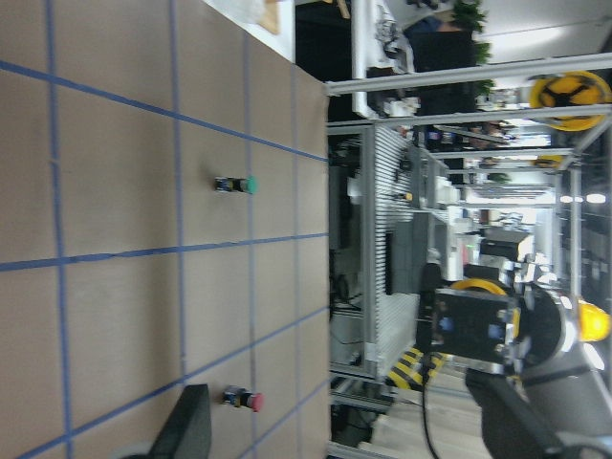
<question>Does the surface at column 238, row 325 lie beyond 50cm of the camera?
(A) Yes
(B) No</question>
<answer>A</answer>
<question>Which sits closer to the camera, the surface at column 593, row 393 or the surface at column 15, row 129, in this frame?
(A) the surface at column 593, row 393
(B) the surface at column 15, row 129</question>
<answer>A</answer>
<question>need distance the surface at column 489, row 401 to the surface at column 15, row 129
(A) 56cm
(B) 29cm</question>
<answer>A</answer>
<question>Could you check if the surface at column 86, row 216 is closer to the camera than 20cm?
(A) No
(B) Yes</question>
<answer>A</answer>
